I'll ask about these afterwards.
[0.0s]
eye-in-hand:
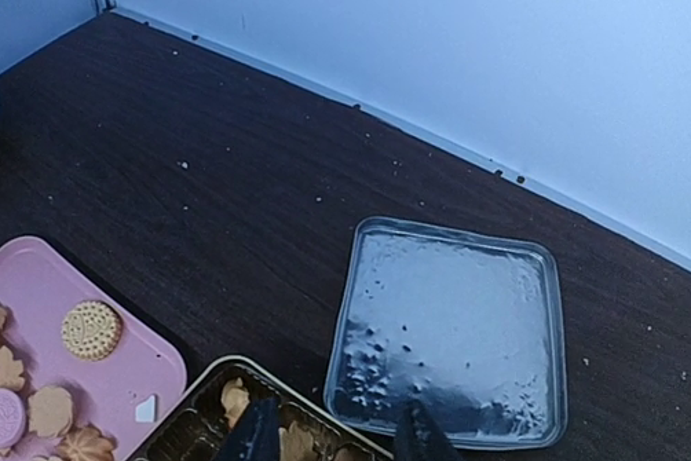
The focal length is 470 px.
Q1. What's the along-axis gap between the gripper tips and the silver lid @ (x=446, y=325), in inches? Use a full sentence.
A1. Counting only the direction the gripper points, the silver lid @ (x=446, y=325) is ahead of the jaw tips by 8.1 in.

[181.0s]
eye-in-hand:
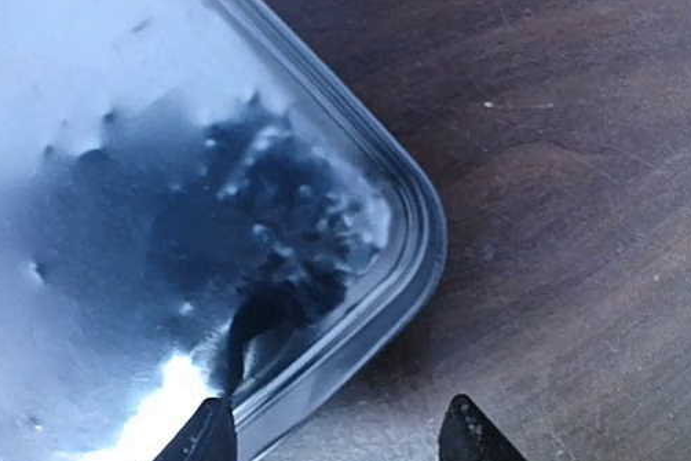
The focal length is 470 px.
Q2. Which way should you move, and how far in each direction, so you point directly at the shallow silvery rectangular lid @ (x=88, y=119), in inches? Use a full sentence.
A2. The lateral and vertical move bringing the gripper in line with the shallow silvery rectangular lid @ (x=88, y=119) is 2.3 in left and 2.3 in up.

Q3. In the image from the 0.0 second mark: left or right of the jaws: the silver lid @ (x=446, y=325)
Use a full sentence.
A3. The side of the gripper that the silver lid @ (x=446, y=325) is on is the right.

